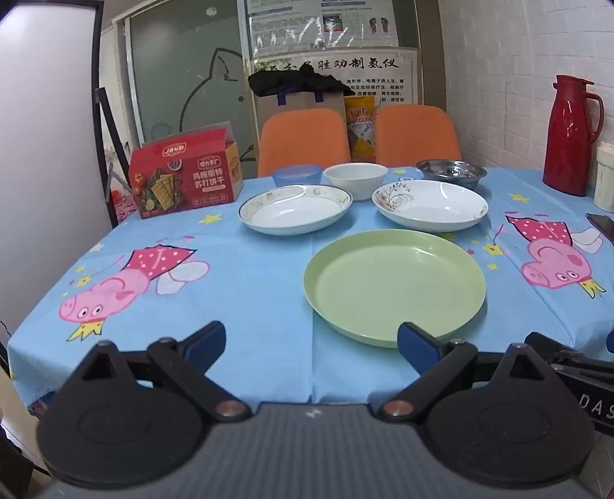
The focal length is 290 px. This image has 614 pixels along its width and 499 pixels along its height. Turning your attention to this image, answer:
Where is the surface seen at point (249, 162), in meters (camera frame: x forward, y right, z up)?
(1.597, -0.404, 0.551)

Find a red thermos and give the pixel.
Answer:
(572, 134)

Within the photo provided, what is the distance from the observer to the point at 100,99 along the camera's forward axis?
0.521m

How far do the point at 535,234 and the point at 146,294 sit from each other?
0.533 m

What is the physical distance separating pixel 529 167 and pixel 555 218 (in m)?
0.520

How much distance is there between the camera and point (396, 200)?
0.453 meters

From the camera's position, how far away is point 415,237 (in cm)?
32.6

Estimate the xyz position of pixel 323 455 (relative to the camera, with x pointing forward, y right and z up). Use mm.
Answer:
(45, 1, -39)

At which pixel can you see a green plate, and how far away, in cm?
[393, 282], 28.0 cm

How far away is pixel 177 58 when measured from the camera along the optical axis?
4.057 ft

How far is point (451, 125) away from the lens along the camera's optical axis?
1004 mm

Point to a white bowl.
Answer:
(355, 179)

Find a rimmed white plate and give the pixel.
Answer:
(294, 208)

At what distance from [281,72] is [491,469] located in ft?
4.909

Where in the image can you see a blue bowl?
(296, 175)

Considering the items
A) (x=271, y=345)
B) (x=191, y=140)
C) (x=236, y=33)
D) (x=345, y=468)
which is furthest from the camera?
(x=236, y=33)

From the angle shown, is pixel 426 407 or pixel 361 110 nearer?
pixel 426 407

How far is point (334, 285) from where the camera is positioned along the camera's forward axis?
288 millimetres

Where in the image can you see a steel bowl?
[451,173]

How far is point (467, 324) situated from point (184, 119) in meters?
1.769

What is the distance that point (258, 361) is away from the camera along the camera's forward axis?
0.690 feet

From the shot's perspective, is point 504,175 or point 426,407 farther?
point 504,175

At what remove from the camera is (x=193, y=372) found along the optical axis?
0.238ft
